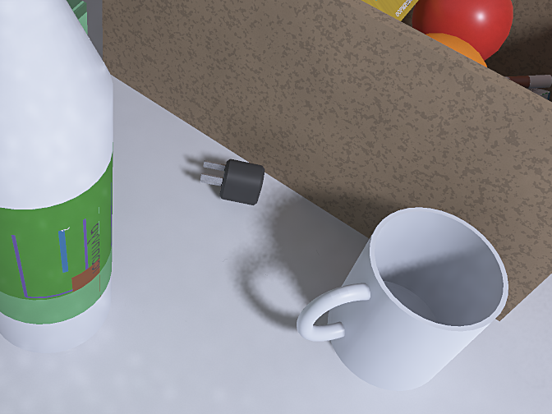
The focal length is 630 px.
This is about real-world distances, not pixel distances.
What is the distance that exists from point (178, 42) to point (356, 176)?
16.6 cm

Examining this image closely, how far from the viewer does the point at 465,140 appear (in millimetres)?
388

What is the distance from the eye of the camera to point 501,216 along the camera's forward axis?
40.9 cm

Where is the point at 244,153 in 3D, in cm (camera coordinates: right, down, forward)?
(-2.6, -4.3, 50.7)

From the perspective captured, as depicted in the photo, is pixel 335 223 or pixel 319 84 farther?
pixel 335 223

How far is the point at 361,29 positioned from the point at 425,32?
146 mm

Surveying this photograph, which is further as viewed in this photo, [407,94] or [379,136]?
[379,136]

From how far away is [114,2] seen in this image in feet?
1.57

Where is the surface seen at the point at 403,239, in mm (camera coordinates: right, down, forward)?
(84, 21, 421)

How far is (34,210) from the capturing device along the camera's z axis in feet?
0.88

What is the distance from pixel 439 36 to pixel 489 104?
116 mm

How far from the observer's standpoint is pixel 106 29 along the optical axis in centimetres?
50.4

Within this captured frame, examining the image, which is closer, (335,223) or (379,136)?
(379,136)

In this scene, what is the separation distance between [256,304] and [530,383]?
0.642ft

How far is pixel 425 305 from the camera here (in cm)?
45.8

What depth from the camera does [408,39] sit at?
1.199 ft

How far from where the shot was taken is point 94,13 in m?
0.58
